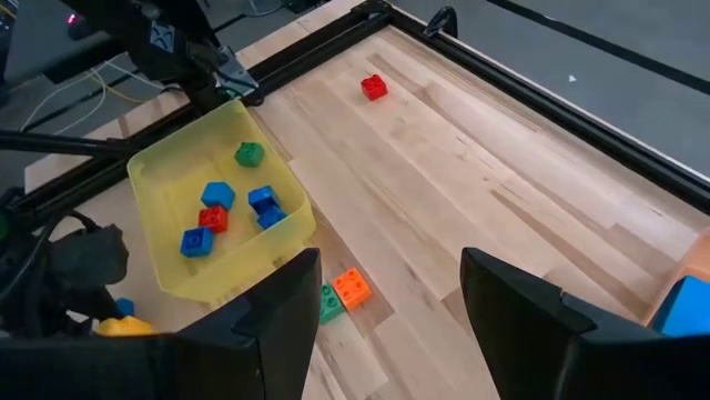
Query: What's the distance from my viewpoint to point (558, 36)?
Result: approx. 1.91 metres
Query: Depth reading at point (70, 87)?
Result: approx. 2.66 metres
Query: Which is the far one, point (440, 203) or point (97, 190)?
Result: point (97, 190)
Query: Which is nearest the camera out of point (676, 168) and point (236, 32)?
Result: point (676, 168)
Query: Tell me the distance from the camera to point (523, 53).
Result: approx. 1.88 metres
Query: If you measured straight from point (70, 87) to point (676, 168) with a ruler, what would you get?
Result: approx. 3.49 metres
Query: Estimate the distance that separates point (236, 32) and point (440, 203).
Result: approx. 2.65 metres
